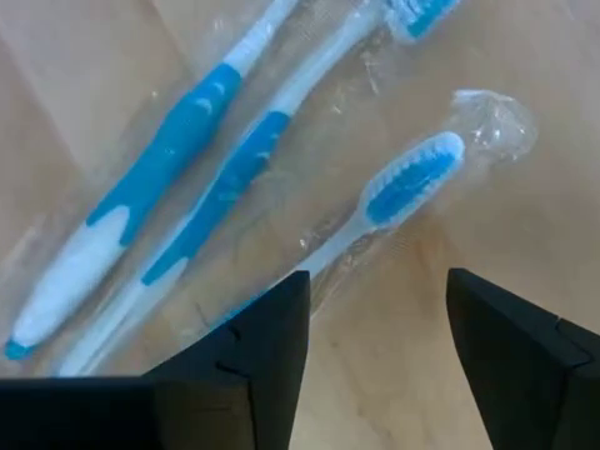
[request] how should u move the fingers to reach the toothbrush at (90, 254) (side, height, depth)
Give it in millimetres. Use a full sentence.
[reply] The gripper-frame move from the fingertips to the toothbrush at (90, 254) is 87 mm left, 4 mm up and 13 mm forward.
